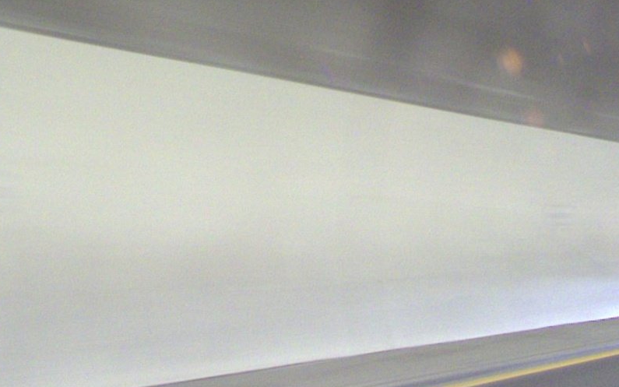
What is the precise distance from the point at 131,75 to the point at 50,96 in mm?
815

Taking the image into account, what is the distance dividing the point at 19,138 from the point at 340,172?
13.3 ft

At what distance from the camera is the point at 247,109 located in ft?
26.3

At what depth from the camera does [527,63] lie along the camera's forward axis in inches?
444

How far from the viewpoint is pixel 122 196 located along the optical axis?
23.3ft

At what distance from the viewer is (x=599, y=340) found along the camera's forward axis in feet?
34.5

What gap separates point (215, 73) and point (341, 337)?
10.8 feet

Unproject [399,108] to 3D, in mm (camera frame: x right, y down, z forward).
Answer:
(1074, -999, 9747)

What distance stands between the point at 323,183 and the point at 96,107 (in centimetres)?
313

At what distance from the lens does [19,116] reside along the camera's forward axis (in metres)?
6.27

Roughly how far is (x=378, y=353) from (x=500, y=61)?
13.9ft

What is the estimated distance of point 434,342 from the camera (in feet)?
33.2

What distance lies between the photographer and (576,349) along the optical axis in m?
9.80

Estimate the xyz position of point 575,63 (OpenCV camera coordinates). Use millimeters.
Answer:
(3880, -1842, 12055)

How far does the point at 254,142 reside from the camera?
8.23m

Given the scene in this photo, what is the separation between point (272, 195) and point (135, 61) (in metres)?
2.24

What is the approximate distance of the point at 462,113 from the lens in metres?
10.7

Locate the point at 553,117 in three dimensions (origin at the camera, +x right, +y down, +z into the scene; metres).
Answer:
(3.66, -1.10, 12.35)
